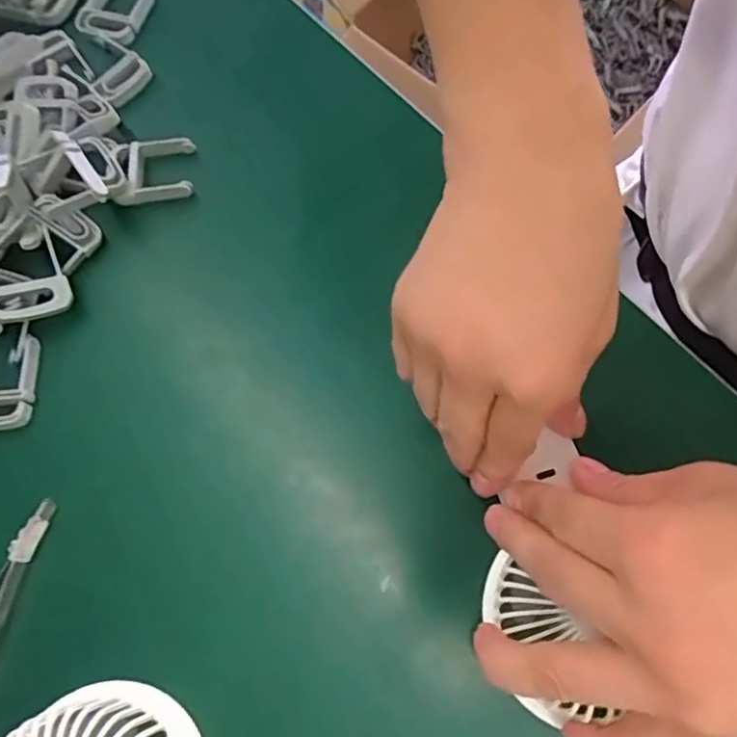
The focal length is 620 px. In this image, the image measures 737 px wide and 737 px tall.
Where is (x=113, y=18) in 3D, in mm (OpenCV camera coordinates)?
(-166, -231, 423)

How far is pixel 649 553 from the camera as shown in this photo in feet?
0.58

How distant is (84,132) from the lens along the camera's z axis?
375mm

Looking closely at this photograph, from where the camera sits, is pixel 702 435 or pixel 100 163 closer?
pixel 702 435

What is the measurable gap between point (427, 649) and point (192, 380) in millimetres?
254

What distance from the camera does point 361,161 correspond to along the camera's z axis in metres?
0.42

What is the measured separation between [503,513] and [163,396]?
0.809 feet

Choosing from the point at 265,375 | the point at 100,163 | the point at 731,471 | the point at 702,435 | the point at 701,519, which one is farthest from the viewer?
the point at 265,375

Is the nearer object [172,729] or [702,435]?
[172,729]

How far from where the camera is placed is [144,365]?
40.0 centimetres

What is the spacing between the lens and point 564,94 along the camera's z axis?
0.732ft

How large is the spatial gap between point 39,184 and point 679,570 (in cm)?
37.6

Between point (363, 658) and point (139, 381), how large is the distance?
0.804 feet

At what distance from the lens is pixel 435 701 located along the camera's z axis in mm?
418

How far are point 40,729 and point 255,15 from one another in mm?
426

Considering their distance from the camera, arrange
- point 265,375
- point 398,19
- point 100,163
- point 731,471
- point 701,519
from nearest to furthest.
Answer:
1. point 701,519
2. point 731,471
3. point 100,163
4. point 265,375
5. point 398,19

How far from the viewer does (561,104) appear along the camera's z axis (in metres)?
0.22

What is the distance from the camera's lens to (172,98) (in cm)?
42.5

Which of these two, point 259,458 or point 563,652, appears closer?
point 563,652

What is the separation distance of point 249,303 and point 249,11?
0.20 metres

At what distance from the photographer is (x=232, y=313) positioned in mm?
421

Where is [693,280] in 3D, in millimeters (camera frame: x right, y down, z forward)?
(168, -45, 307)

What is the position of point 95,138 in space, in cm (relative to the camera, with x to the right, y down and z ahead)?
(-15.5, -13.2, 36.9)
